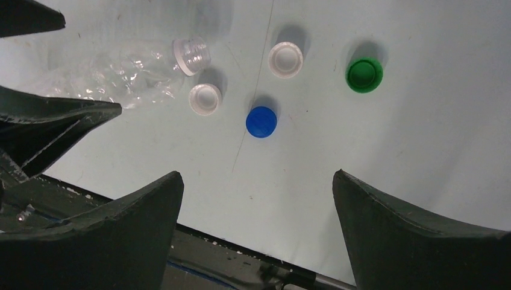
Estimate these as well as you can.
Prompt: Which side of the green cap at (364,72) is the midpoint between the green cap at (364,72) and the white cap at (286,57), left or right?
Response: left

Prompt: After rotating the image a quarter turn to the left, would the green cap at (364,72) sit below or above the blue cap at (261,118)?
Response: above

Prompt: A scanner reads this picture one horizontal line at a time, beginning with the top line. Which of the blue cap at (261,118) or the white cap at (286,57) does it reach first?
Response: the white cap

